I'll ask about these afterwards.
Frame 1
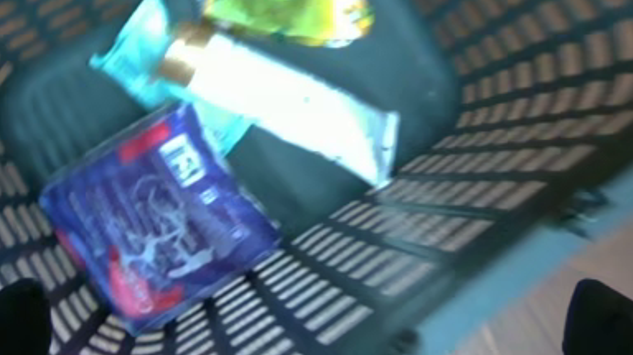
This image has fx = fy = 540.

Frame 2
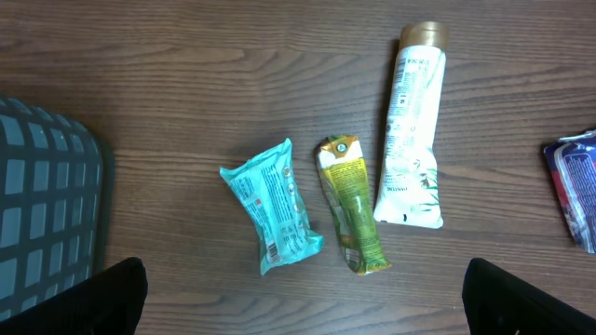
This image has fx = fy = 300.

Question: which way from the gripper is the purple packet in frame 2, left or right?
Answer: right

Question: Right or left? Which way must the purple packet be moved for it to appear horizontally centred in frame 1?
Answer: right

